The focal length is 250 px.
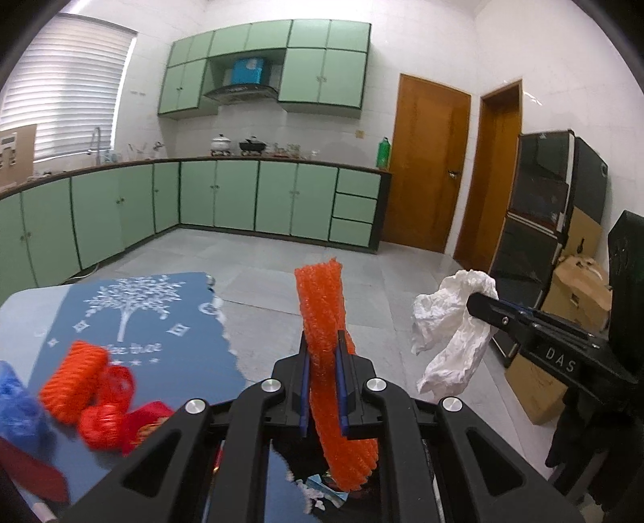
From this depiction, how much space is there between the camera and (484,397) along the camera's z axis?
0.794m

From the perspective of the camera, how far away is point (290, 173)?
206.3cm

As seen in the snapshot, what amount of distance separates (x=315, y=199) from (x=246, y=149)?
0.945 meters

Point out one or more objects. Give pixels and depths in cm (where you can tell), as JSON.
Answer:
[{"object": "black cabinet", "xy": [539, 225]}, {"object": "blue tablecloth", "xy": [133, 314], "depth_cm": 30.7}, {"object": "blue wrapper", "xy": [16, 406]}, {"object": "orange foam net sleeve", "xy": [322, 314]}]

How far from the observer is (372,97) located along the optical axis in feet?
6.907

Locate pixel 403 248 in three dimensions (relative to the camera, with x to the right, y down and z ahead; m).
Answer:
(0.874, -0.271, 2.572)

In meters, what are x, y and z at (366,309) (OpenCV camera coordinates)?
(0.253, 0.204, 1.385)

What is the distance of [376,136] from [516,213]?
1.774 metres

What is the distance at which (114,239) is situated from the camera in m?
1.444

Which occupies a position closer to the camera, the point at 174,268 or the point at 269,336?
the point at 269,336

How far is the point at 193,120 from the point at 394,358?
3.291 meters

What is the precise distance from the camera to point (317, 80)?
175.5 centimetres

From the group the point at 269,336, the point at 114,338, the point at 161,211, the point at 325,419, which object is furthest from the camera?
the point at 161,211

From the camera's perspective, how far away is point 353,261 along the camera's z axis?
6.666 ft

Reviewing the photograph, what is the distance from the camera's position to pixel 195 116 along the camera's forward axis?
228.7 centimetres

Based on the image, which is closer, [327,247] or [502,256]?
[502,256]

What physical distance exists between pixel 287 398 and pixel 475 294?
16.0cm

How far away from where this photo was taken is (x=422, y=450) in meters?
0.047
